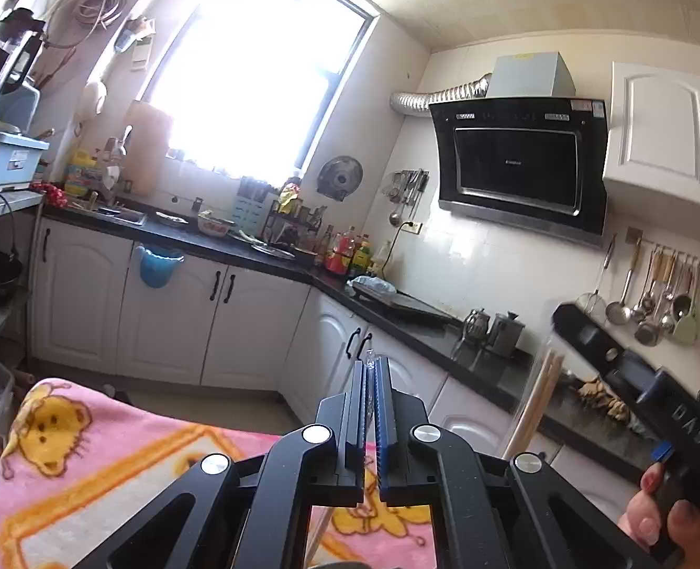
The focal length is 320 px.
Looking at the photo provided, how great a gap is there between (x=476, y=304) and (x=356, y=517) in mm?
1225

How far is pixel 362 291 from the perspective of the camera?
1.329 m

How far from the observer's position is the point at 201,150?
1.581 meters

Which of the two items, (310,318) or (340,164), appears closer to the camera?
(310,318)

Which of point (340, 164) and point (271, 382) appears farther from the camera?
point (340, 164)

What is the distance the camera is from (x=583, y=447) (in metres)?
0.507

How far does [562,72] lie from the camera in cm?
97.2

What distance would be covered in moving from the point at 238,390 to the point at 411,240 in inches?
49.31

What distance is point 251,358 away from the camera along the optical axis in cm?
143.8

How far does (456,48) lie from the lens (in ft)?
6.159

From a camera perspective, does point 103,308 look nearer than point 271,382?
Yes

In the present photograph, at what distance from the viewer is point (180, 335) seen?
1.213m

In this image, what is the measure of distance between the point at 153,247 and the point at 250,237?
2.223 ft

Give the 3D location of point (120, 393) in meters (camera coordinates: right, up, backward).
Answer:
(-0.968, -0.443, -1.044)

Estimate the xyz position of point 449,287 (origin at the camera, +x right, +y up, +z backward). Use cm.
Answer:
(50.2, -1.2, -158.1)

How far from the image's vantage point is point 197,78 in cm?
143.2

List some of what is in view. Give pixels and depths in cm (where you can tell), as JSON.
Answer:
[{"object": "pink cartoon blanket", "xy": [78, 465]}, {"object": "black counter", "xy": [271, 261], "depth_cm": 143.5}]

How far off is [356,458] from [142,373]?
1455mm
